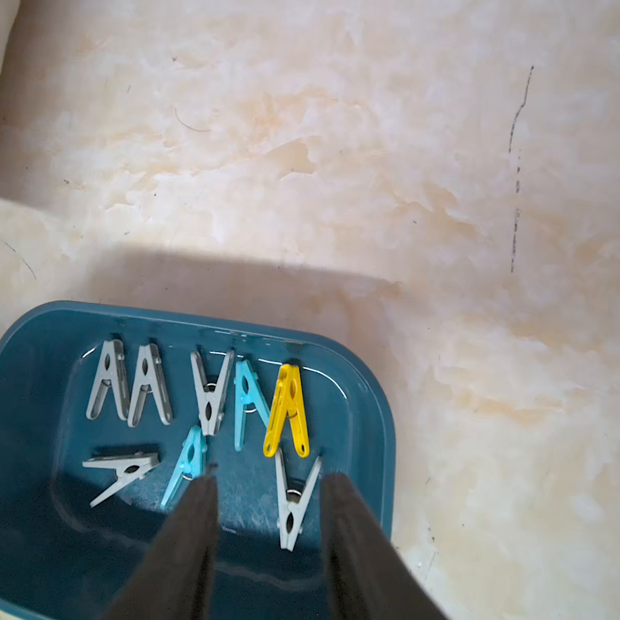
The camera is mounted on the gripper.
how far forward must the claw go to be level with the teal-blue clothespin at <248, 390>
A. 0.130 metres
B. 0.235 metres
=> A.
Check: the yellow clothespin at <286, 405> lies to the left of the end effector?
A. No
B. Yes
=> A.
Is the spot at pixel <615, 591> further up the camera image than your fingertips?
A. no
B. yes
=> A.
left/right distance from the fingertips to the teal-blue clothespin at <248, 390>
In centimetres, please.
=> Left 1.0 centimetres
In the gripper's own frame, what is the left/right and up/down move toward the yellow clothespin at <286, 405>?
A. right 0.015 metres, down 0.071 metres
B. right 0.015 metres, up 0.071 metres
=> A.
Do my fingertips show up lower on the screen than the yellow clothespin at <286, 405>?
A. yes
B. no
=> A.
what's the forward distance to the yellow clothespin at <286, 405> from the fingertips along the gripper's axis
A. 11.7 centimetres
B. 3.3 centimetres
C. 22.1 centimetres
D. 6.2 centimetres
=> A.
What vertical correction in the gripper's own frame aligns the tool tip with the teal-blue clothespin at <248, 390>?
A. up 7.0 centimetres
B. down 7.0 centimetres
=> B.
